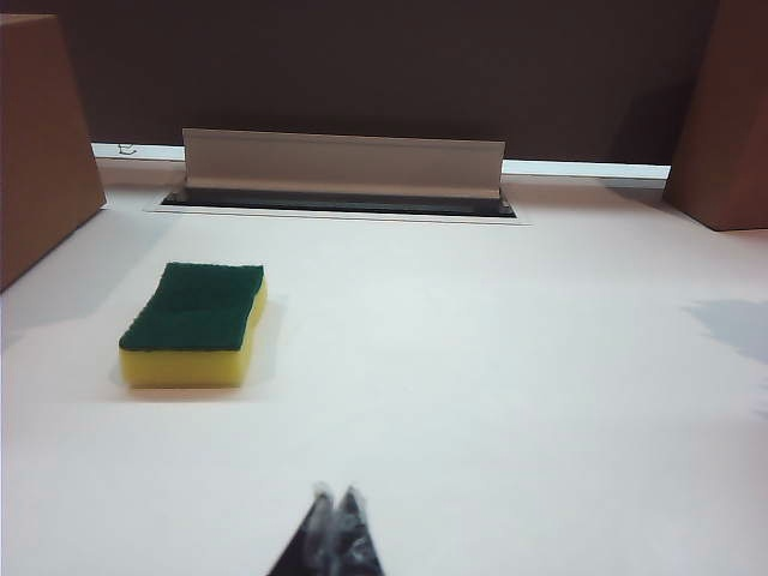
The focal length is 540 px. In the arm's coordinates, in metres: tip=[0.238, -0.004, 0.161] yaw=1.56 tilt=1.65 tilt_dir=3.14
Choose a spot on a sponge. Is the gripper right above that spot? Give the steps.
Sponge: at (197, 325)
Where the gripper would land: below the image
Gap right in the image: about -0.109 m
Gap up in the image: about 0.218 m
Image right, in the arm's axes = (cos(yaw), sin(yaw)) = (cos(1.56), sin(1.56)) = (0.011, 1.000)
Image up, in the arm's axes = (-sin(yaw), cos(yaw)) = (-1.000, 0.011)
Move = gap right * image right + gap up * image up = -0.109 * (0.011, 1.000) + 0.218 * (-1.000, 0.011) = (-0.219, -0.107) m
New position = tip + move = (0.238, -0.004) + (-0.219, -0.107) = (0.019, -0.111) m
Distance to move = sqrt((-0.219)^2 + (-0.107)^2) = 0.244 m
Lined up (within 0.02 m)? 0.244 >= 0.02, so no
